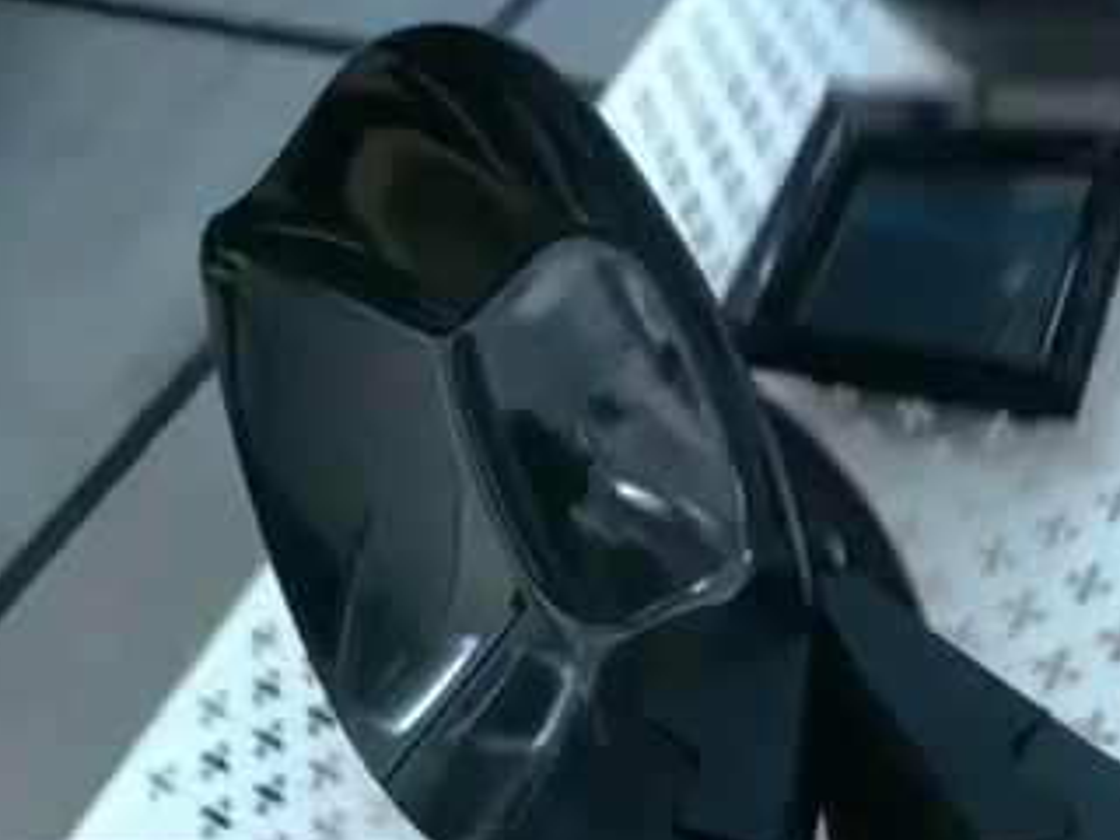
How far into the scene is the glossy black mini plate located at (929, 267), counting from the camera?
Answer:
20.4 centimetres.
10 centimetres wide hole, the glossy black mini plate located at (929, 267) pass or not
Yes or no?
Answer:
Yes.
